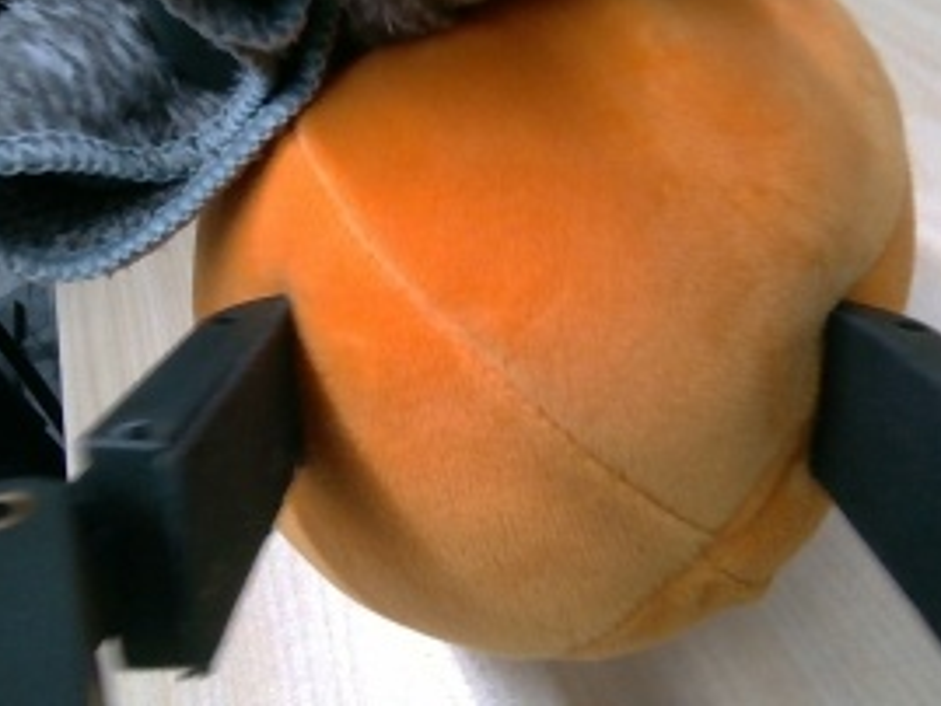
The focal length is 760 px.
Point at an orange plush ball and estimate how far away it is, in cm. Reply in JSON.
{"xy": [575, 207], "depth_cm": 9.2}
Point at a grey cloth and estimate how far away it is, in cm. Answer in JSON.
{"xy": [85, 152], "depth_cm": 9.0}
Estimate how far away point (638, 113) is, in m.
0.087
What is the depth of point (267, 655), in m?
0.166
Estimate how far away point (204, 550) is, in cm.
6.7
